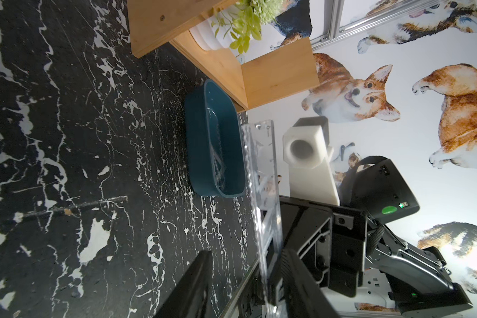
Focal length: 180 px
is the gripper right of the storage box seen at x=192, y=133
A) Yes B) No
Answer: A) Yes
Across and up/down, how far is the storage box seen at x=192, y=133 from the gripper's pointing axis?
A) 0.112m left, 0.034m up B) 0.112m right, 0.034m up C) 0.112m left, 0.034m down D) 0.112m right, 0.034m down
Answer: C) 0.112m left, 0.034m down
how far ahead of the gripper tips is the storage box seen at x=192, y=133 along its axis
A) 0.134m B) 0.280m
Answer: B) 0.280m
